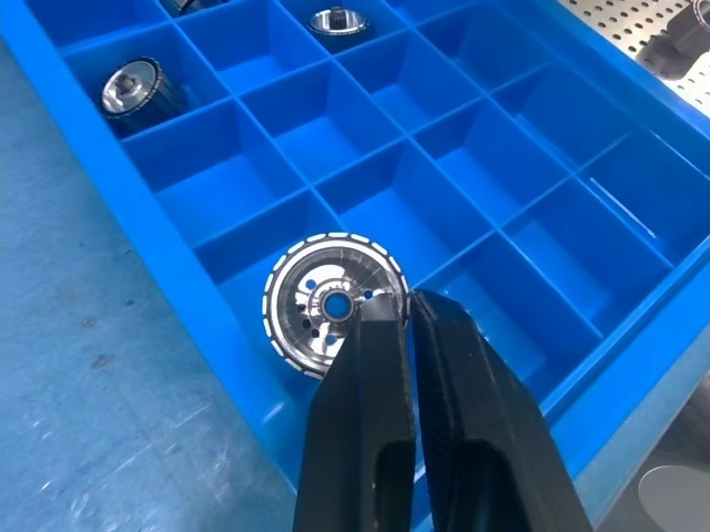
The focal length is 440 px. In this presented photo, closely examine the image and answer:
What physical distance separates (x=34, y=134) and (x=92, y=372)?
12.6 cm

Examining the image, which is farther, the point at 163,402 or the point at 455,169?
the point at 455,169

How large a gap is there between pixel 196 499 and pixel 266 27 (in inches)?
8.93

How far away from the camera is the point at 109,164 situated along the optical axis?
0.475 feet

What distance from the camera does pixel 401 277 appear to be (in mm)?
114

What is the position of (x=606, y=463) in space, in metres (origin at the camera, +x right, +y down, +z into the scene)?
(0.098, 0.076, 0.168)

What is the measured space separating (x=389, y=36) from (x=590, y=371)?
0.183 metres

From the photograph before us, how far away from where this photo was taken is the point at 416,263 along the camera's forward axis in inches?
7.78

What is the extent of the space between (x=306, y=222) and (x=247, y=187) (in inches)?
1.54

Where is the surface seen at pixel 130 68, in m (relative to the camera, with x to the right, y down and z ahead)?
(-0.107, -0.097, 0.199)

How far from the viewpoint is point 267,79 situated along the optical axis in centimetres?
23.3

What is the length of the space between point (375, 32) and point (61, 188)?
0.589ft

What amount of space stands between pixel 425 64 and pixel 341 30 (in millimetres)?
50

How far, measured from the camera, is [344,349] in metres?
0.079

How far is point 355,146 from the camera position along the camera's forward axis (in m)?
0.220

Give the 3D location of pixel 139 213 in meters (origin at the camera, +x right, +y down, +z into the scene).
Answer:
(-0.070, -0.019, 0.138)

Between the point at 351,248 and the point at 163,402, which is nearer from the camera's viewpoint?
the point at 351,248

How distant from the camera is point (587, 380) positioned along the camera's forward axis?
0.133 m

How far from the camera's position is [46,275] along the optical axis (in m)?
0.177

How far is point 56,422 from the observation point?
0.155 meters

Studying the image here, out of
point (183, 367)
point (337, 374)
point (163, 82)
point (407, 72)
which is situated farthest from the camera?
point (407, 72)

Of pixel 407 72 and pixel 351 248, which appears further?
pixel 407 72

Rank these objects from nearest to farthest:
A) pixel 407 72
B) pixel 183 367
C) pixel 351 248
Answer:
pixel 351 248, pixel 183 367, pixel 407 72
